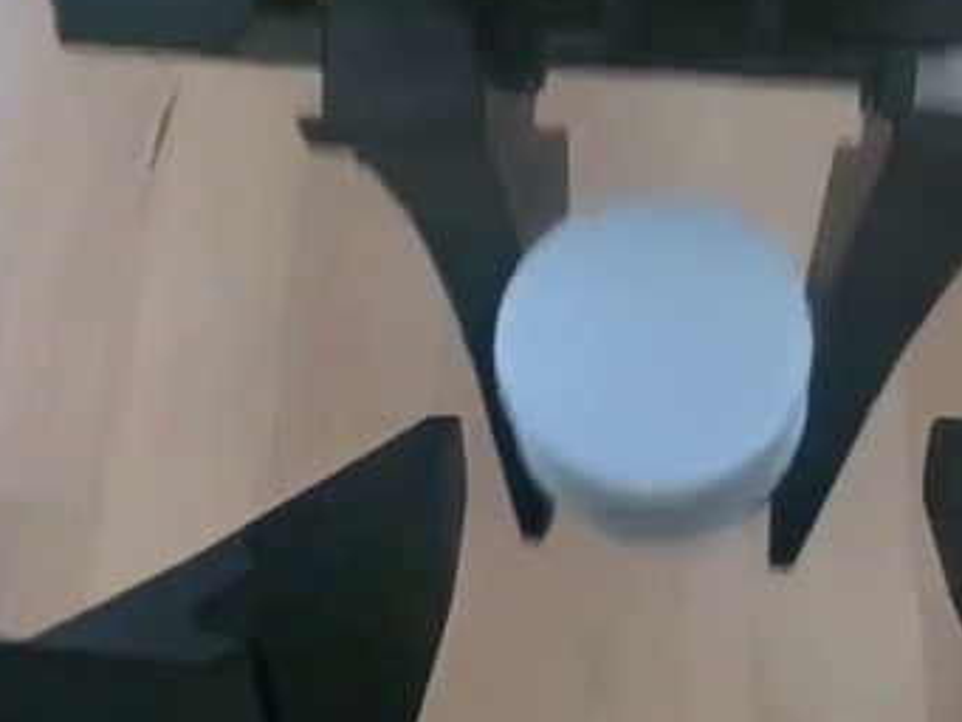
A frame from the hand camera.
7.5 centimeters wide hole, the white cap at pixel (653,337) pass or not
Yes.

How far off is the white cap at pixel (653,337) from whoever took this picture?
11.0 centimeters.

